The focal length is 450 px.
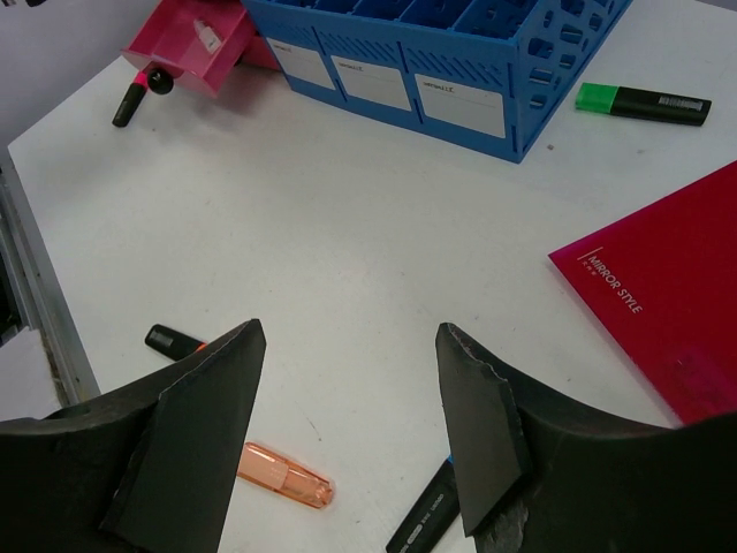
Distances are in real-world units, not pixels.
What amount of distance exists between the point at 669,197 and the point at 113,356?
1.765ft

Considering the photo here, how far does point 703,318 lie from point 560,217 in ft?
0.422

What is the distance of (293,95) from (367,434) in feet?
1.414

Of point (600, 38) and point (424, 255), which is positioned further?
point (600, 38)

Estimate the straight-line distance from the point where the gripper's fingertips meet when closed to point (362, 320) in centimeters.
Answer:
24.7

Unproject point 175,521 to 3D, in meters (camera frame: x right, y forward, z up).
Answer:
(-0.037, 0.085, -0.045)

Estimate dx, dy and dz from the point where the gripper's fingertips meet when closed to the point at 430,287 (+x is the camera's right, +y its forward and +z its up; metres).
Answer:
(0.059, 0.240, 0.013)

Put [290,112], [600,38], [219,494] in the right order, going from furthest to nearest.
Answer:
[290,112], [600,38], [219,494]

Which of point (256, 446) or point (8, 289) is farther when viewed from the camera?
point (8, 289)

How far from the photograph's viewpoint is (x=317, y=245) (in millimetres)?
449

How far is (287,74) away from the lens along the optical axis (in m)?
0.545

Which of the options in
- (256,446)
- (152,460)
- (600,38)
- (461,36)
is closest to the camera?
(152,460)

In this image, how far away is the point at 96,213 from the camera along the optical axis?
1.934 feet

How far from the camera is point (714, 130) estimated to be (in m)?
0.373

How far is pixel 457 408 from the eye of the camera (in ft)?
0.393

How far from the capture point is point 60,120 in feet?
2.419

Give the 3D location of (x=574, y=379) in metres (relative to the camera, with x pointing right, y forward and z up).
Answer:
(0.147, 0.321, -0.069)

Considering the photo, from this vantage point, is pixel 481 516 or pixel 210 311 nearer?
pixel 481 516

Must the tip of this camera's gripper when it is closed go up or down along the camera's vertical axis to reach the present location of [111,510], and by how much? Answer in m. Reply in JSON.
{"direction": "down", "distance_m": 0.017}

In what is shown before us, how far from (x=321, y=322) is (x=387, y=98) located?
0.770 ft

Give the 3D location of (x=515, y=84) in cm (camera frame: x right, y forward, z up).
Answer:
(11.2, 34.3, 15.2)

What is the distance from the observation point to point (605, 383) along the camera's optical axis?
314mm

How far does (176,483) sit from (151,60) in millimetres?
604

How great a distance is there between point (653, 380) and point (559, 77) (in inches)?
10.85

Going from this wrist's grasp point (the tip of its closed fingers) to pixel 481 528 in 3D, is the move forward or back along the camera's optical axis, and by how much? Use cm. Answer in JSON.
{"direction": "back", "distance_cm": 5.4}

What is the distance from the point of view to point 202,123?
607 millimetres

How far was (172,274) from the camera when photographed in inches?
19.47
